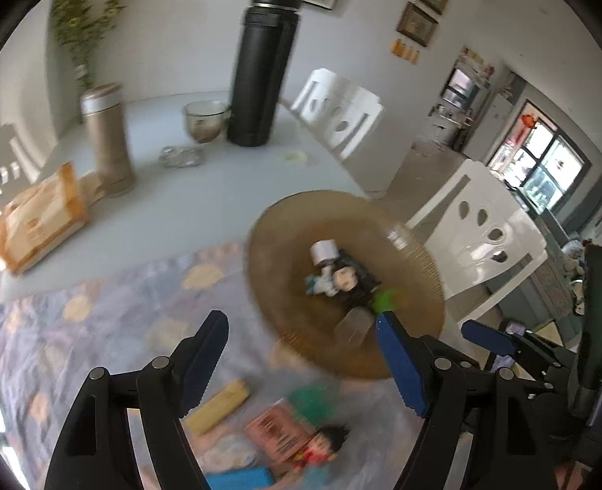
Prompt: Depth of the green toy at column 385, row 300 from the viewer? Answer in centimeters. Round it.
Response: 31 cm

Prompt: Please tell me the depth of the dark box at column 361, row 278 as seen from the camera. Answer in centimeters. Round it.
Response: 34 cm

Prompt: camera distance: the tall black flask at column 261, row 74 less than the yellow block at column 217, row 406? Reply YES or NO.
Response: NO

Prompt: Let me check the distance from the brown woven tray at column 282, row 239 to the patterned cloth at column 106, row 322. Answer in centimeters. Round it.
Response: 26 cm

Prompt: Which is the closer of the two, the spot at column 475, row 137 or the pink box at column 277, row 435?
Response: the pink box at column 277, row 435

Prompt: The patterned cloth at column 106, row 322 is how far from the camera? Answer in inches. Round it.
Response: 8 in

